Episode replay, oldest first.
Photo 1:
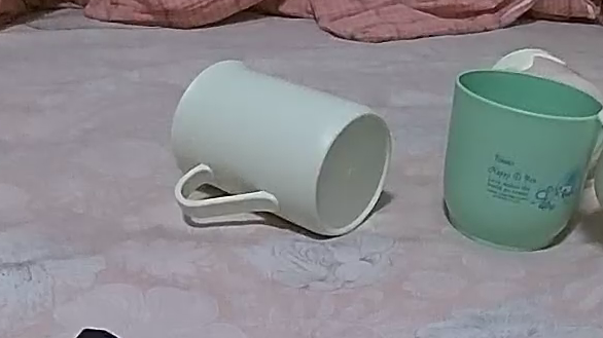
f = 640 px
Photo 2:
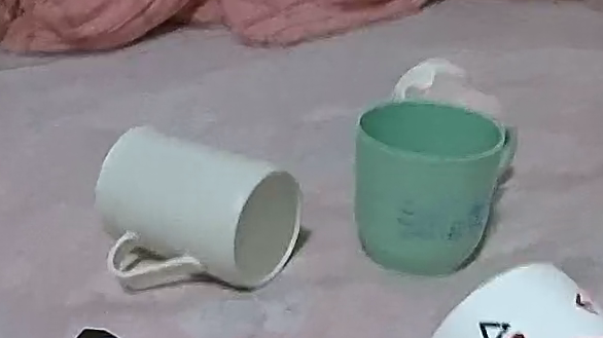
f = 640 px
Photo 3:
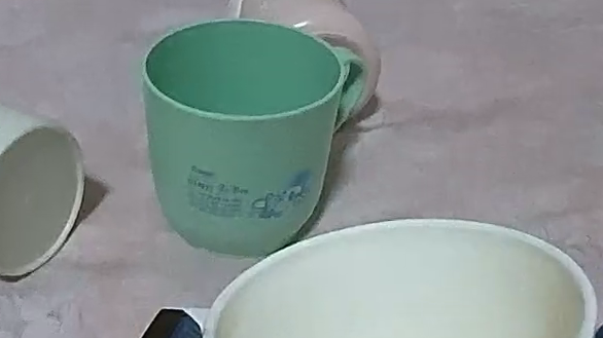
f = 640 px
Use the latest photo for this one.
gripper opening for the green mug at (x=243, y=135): 0.086 meters.
